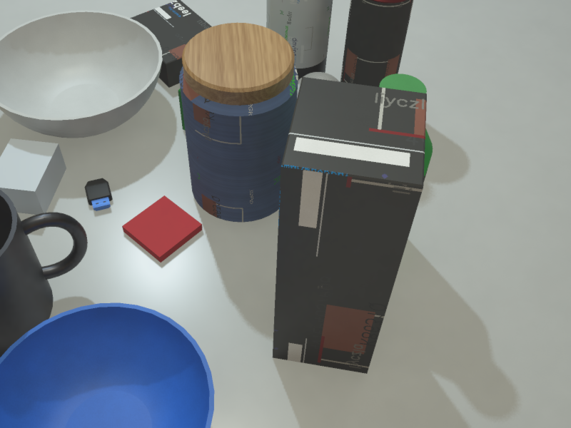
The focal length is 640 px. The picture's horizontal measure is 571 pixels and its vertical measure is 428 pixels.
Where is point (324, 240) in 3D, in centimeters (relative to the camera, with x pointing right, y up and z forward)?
(2.1, -1.4, 34.4)

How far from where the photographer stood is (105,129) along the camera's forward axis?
56.3 centimetres

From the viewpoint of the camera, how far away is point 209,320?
476mm

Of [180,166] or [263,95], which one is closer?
[263,95]

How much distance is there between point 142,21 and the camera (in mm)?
663

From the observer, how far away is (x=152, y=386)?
1.428ft

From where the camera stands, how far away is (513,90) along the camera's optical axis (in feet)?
2.166

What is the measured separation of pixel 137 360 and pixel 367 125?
0.768 ft

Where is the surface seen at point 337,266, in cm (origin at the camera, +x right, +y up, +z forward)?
(2.9, -2.9, 36.0)

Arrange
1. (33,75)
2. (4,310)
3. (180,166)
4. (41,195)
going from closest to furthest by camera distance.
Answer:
(4,310) < (41,195) < (180,166) < (33,75)

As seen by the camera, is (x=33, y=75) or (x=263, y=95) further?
(x=33, y=75)

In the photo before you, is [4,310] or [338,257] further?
[4,310]

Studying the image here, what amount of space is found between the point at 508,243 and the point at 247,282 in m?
0.220

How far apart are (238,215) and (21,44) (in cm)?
28.3

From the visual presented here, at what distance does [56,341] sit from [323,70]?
0.359 m

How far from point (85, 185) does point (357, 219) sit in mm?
313

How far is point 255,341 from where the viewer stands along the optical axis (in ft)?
1.531

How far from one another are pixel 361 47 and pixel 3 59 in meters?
0.331

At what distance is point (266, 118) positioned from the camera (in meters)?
0.448

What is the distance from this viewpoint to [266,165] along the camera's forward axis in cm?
48.5

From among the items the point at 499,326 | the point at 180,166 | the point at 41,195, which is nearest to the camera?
the point at 499,326

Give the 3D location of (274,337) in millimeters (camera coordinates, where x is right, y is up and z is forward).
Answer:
(-7, -83, 434)

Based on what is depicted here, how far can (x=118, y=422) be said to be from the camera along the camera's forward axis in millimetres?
421
